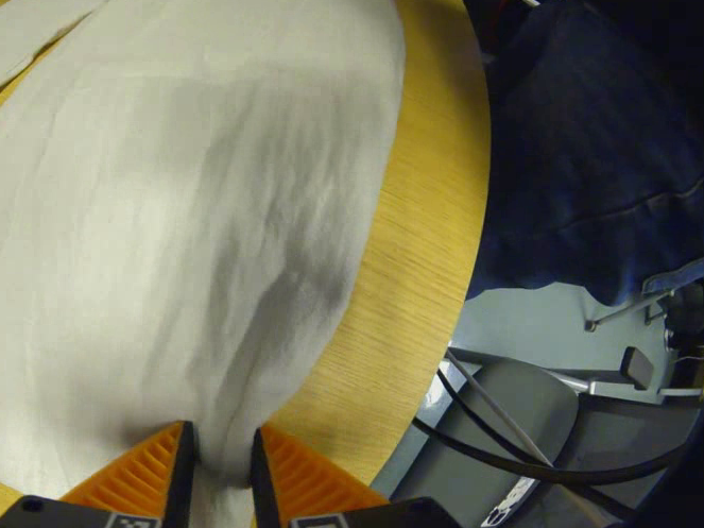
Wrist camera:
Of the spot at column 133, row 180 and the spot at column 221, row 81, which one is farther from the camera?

The spot at column 221, row 81

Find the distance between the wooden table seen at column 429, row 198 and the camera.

About 16.6 centimeters

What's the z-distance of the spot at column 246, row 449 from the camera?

About 11.1 centimeters

